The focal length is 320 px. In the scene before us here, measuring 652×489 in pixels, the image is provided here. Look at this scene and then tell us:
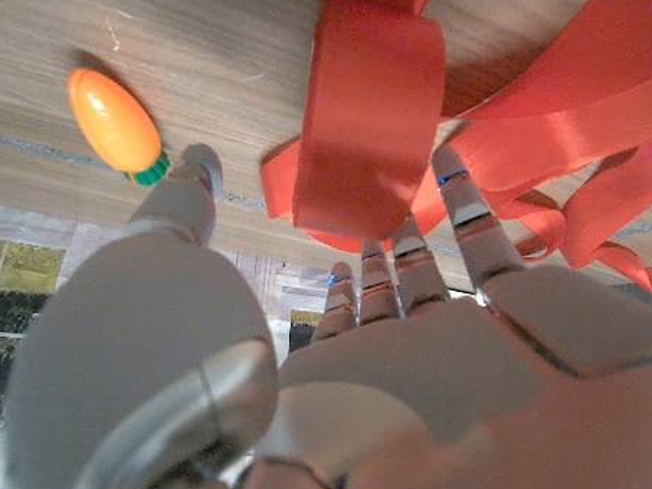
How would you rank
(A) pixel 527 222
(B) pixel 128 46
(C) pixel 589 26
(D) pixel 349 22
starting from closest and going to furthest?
(D) pixel 349 22 < (C) pixel 589 26 < (B) pixel 128 46 < (A) pixel 527 222

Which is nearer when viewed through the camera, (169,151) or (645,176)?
(645,176)

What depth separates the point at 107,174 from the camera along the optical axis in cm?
31.8

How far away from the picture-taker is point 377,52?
0.104m

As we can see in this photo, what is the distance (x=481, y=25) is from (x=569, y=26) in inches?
1.33

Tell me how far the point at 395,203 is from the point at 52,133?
0.291 m

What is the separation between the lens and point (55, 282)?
0.470 meters

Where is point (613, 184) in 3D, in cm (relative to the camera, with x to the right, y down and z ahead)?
(19.6, -3.7, 23.1)

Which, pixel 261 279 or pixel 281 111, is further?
pixel 261 279

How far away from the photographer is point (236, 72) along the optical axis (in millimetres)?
174

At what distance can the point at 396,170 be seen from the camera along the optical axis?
11.2 cm

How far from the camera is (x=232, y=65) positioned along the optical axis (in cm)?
16.9

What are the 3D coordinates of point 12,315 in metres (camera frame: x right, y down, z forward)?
(-0.461, 0.096, 0.443)

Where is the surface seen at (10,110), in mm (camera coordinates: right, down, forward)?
(-233, -92, 225)

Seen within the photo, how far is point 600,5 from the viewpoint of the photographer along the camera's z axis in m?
0.125

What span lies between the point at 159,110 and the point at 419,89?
18.1cm

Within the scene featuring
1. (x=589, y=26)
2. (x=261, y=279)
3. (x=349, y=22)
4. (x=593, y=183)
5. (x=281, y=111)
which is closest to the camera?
(x=349, y=22)

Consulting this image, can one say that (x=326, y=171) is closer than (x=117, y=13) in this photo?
Yes

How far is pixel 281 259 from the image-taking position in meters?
0.600

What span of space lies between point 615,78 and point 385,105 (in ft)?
0.294

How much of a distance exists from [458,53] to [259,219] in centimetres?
29.0

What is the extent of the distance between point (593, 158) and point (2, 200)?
2.125ft

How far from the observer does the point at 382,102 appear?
4.07 inches
